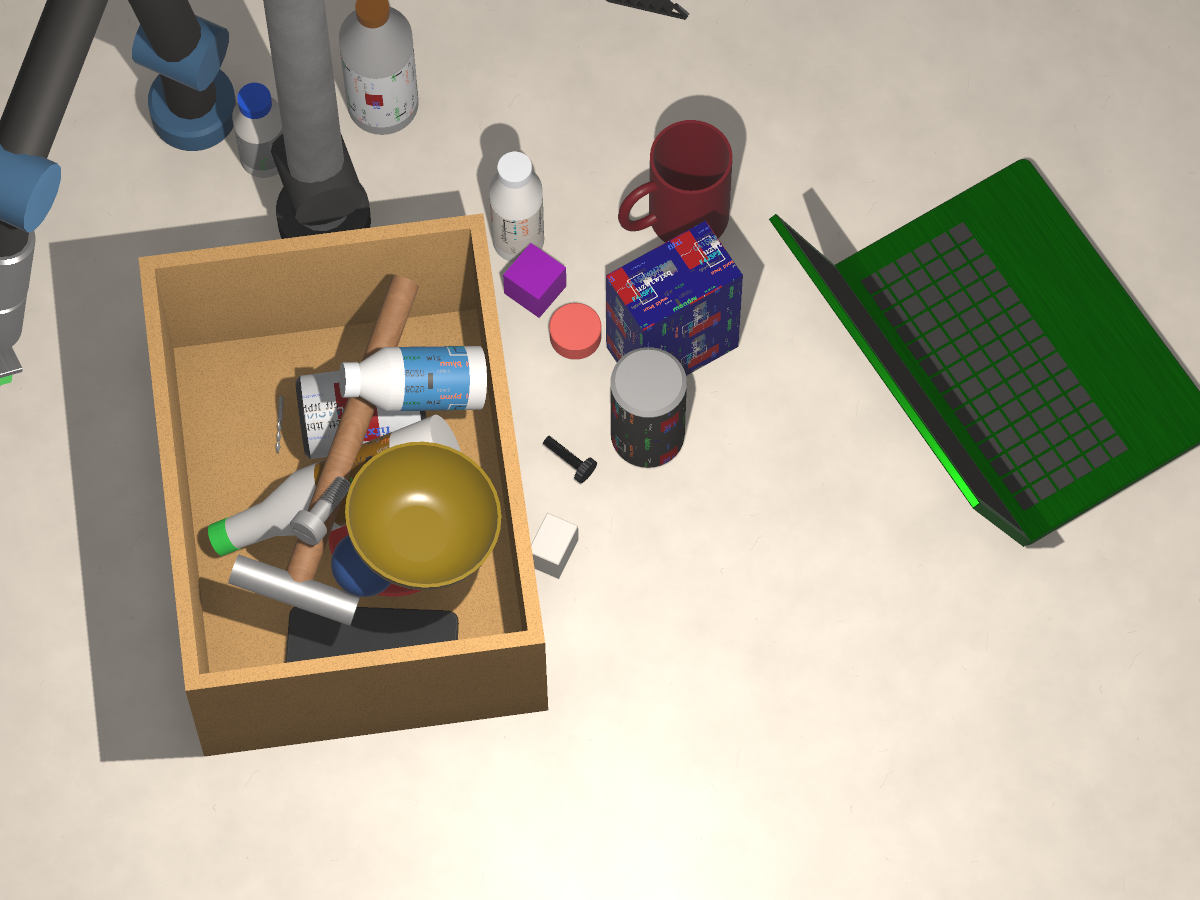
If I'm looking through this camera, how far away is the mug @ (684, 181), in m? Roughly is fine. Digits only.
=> 3.8
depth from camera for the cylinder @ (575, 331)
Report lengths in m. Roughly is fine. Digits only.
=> 3.8
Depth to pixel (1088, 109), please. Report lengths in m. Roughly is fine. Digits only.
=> 3.9
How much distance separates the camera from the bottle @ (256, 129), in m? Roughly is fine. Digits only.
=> 3.8
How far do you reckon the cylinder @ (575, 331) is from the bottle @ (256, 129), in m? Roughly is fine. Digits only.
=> 0.3
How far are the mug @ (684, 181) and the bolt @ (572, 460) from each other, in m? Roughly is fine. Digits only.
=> 0.3
